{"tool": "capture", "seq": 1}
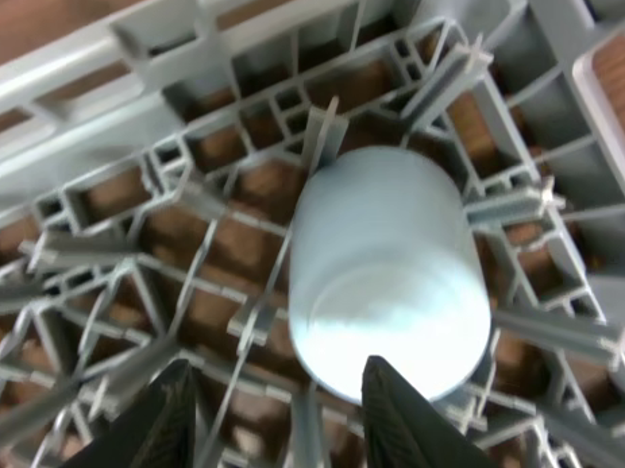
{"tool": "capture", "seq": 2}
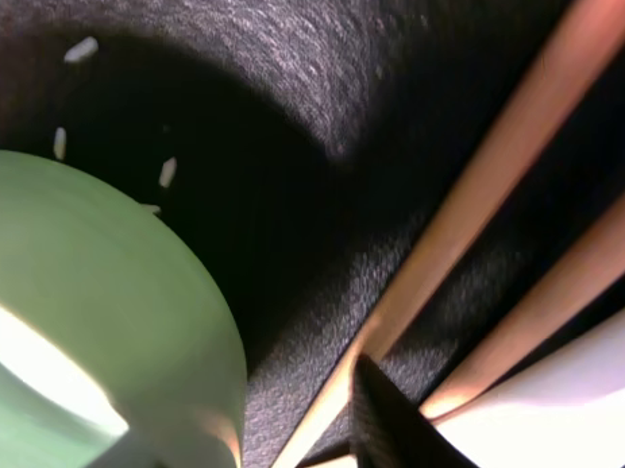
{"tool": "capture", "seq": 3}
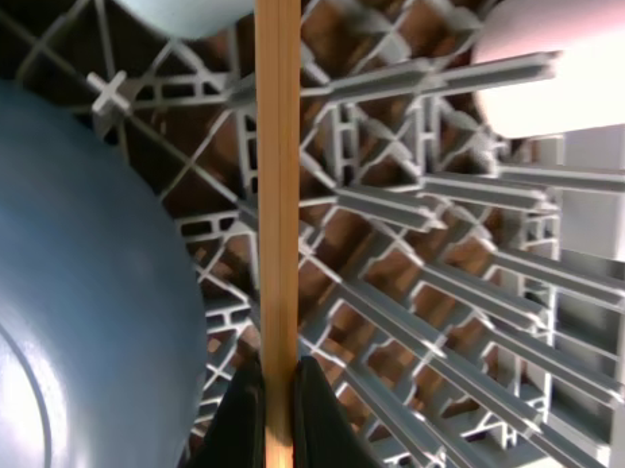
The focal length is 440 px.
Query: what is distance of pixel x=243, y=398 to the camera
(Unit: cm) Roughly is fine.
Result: 8 centimeters
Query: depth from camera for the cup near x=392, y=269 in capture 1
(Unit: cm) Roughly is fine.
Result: 12 centimeters
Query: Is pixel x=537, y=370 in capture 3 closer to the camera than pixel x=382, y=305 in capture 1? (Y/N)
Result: N
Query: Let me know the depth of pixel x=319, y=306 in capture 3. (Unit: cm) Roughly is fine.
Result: 24 centimeters
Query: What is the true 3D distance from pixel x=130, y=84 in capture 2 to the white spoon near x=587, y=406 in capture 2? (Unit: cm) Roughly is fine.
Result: 10 centimeters
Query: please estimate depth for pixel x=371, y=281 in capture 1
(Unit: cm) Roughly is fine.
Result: 12 centimeters
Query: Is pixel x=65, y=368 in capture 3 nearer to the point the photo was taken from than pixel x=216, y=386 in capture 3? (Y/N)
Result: Y
